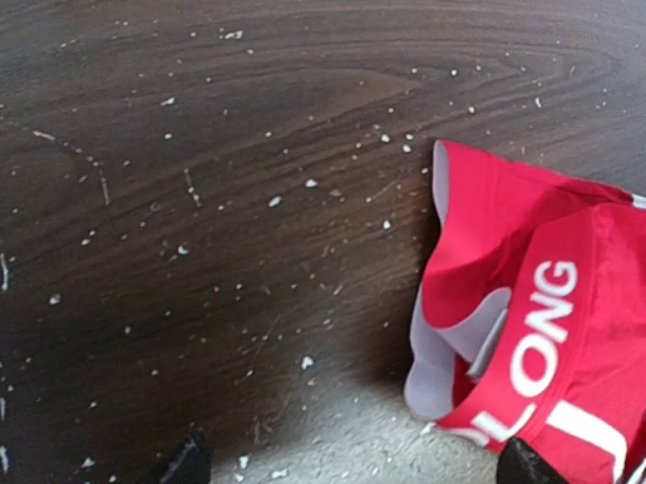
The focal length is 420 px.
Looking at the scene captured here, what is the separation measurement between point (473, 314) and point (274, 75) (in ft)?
0.481

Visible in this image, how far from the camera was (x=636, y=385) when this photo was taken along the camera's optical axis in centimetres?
15.1

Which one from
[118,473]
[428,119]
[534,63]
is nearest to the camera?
[118,473]

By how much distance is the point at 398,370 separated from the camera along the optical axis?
181mm

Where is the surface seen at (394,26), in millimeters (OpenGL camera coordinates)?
(41, 127, -224)

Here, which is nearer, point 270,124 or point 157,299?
point 157,299

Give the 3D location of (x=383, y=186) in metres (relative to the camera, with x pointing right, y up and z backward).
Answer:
(0.029, 0.027, -0.199)

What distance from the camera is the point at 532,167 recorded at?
225mm

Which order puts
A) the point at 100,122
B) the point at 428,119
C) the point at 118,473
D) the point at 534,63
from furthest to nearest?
the point at 534,63
the point at 428,119
the point at 100,122
the point at 118,473

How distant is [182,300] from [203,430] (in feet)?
0.176

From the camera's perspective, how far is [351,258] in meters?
0.187

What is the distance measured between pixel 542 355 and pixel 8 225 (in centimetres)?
22.5

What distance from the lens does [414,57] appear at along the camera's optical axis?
0.730ft

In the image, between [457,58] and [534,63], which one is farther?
[534,63]

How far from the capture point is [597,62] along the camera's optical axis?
28.1 cm

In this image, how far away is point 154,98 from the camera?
0.178 meters

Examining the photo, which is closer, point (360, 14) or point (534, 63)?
point (360, 14)

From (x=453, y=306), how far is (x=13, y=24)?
10.68 inches

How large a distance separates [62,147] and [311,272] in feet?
0.417

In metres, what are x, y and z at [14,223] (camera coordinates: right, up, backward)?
(-0.134, 0.008, -0.150)

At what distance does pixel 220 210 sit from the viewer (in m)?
0.176

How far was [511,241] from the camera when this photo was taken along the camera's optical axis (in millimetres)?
200

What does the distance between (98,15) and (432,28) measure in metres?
0.193
